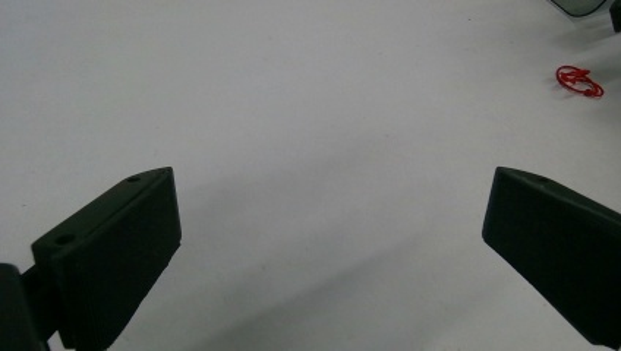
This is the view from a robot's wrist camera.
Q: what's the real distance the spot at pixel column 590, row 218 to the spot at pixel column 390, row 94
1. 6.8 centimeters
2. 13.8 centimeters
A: 2
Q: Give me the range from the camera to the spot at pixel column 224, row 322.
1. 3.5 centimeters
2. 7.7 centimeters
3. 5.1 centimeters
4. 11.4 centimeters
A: 4
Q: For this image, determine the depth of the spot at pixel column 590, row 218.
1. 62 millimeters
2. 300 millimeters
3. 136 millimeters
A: 1
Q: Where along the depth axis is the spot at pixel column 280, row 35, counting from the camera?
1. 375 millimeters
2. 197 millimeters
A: 2
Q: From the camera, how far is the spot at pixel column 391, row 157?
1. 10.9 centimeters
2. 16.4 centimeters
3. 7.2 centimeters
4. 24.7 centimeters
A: 2
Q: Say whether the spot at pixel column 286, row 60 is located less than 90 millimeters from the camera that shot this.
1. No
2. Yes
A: 1
